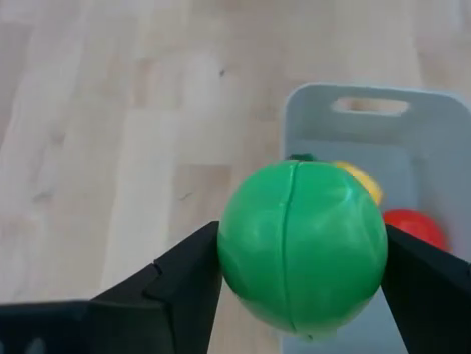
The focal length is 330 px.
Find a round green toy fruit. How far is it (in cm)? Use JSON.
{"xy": [303, 231], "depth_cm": 7.6}
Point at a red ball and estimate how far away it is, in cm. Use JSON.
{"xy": [409, 220], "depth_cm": 23.8}
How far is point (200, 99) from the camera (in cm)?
28.8
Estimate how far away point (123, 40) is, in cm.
29.5
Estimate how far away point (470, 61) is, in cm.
32.8
